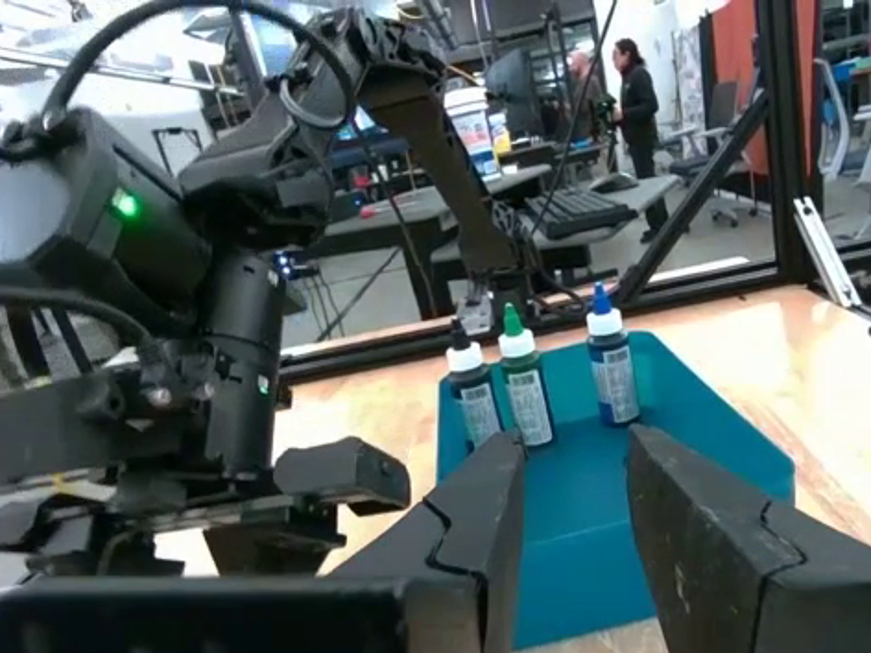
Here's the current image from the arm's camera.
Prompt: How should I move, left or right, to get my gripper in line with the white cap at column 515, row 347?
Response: Left

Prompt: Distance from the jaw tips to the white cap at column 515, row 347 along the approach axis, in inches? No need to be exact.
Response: 14 inches

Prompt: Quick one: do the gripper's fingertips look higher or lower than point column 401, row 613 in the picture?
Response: Higher

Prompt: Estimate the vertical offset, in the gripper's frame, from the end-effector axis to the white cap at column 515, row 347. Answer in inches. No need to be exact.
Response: Down: 4 inches

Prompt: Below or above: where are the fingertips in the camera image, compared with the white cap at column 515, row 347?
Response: Below

